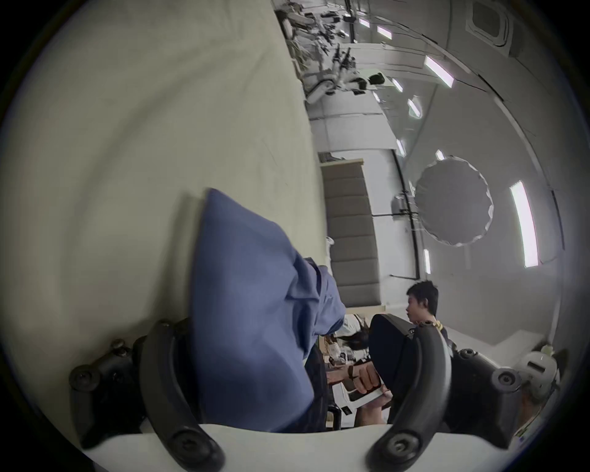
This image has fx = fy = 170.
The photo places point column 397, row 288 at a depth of 587.3 cm.
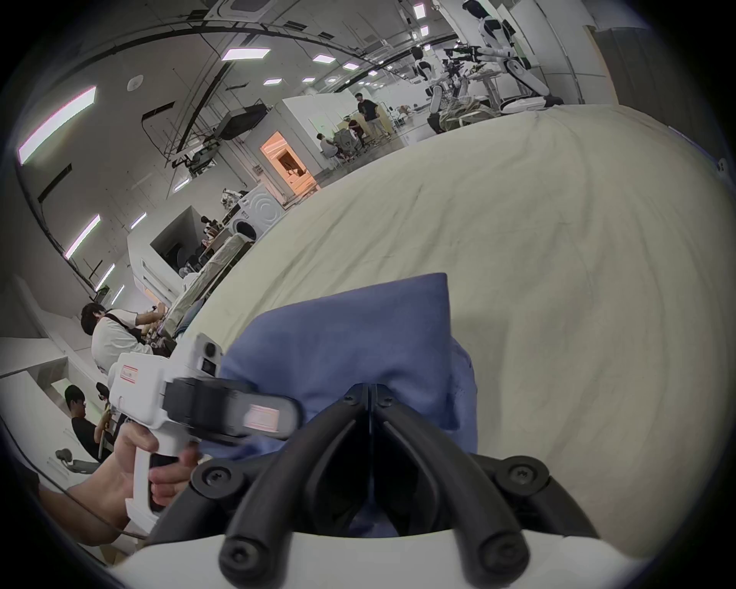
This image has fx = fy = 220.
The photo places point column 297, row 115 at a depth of 526.8 cm.
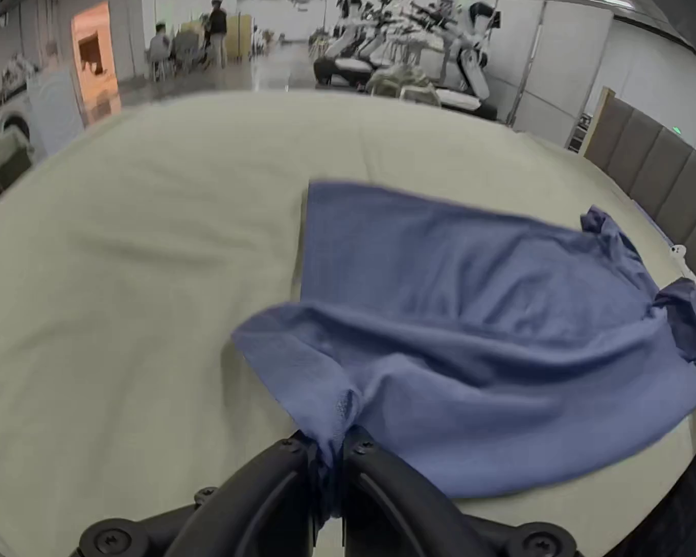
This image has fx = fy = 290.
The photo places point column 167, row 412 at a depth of 14.6 cm.
